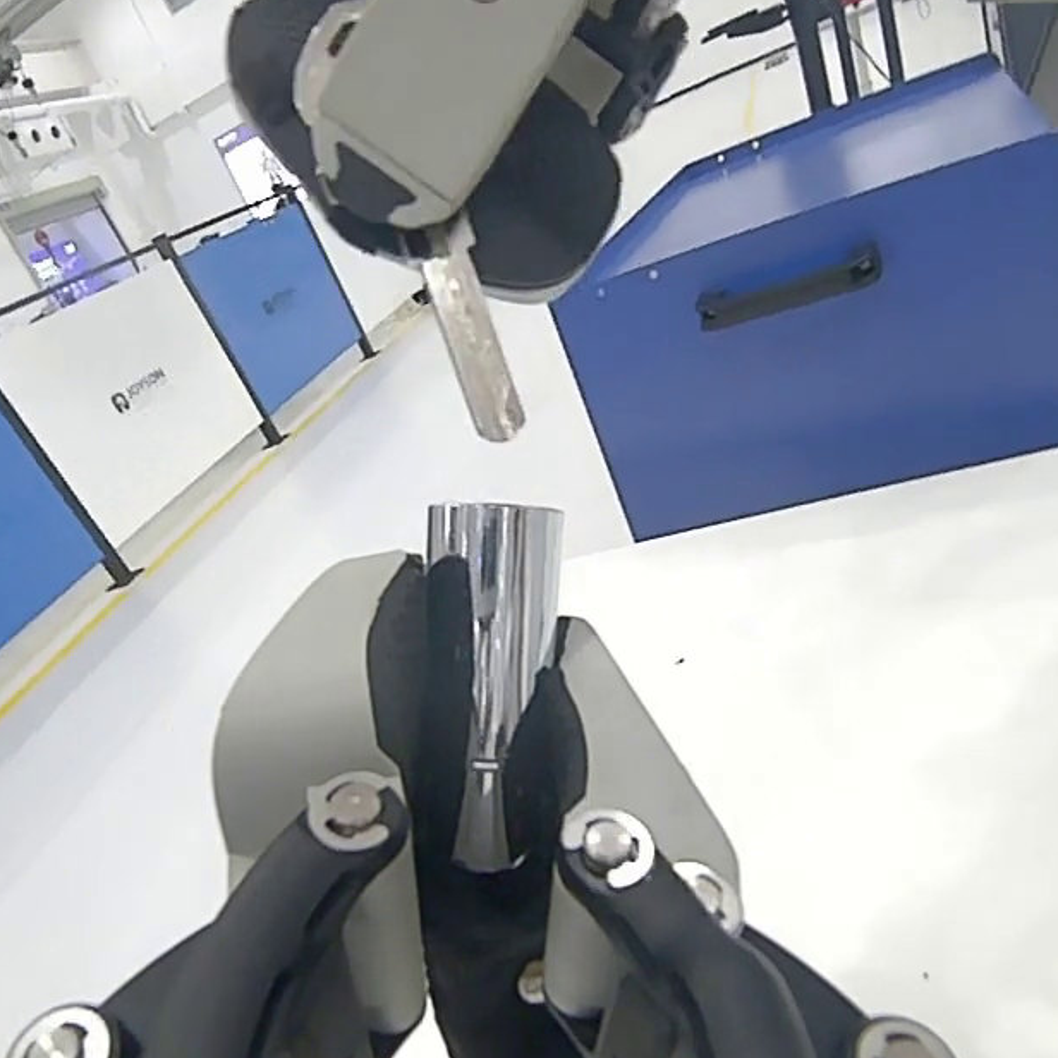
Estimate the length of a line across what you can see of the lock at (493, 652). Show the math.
Actual size ≈ 5.1 cm
Opposite edges: (493, 504), (493, 873)
Size in pixels = 873 − 504 = 369 px
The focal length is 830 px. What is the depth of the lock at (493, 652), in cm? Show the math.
Depth = focal length × actual size ÷ size in pixels = 830 × 5.1 ÷ 369 = 11.5 cm
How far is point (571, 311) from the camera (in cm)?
73.8
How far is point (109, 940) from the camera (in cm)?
161.6
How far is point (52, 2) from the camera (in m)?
4.980
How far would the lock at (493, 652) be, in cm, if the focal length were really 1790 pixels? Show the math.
Depth = focal length × actual size ÷ size in pixels = 1790 × 5.1 ÷ 369 = 24.7 cm
